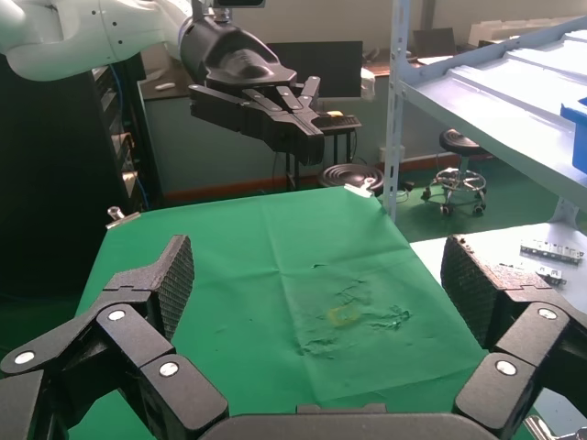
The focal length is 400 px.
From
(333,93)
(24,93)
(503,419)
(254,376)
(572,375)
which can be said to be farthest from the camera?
(333,93)

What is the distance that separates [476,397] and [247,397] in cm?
47.1

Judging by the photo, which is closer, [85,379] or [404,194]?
[85,379]

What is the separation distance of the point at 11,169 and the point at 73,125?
0.290 m

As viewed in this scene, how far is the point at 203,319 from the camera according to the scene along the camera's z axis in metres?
0.610

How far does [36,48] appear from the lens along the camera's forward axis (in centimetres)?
48.5

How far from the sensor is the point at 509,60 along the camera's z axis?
719 mm

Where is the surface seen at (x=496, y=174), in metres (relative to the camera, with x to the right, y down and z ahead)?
(1.381, -0.309, 2.702)

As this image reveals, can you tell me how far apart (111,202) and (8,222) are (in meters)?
0.391

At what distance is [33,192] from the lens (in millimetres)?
1540

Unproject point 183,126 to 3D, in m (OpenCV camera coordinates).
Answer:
(-0.610, -0.523, 2.234)

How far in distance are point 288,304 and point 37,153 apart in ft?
4.342

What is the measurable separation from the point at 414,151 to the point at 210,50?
2474mm

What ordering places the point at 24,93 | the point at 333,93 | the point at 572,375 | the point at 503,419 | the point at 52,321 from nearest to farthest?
1. the point at 503,419
2. the point at 572,375
3. the point at 24,93
4. the point at 52,321
5. the point at 333,93

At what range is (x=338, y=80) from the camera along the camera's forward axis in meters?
2.000

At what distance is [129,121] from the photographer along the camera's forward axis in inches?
77.36

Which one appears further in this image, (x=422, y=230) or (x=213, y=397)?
(x=422, y=230)

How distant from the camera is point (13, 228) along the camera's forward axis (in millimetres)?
1588

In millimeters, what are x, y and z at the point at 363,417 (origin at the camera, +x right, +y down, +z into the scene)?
(12, 32, 65)

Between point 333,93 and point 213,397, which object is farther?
point 333,93

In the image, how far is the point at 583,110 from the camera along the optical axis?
36.4 cm

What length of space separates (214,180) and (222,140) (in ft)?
0.823

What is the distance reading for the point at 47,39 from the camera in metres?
0.488
